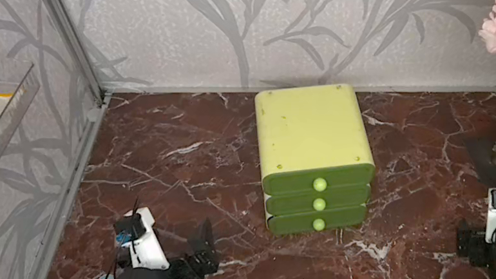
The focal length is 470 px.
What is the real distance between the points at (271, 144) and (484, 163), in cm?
53.5
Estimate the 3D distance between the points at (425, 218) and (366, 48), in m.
0.440
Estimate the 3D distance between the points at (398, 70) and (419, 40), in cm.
9.9
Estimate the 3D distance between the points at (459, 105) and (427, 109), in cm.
8.8
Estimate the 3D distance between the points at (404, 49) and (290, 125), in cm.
46.9
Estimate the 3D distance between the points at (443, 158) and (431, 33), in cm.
30.3
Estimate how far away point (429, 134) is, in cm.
115.2
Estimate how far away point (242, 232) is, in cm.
97.9
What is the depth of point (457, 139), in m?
1.140
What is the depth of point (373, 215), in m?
1.002
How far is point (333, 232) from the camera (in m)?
0.980
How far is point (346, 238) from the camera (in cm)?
97.0
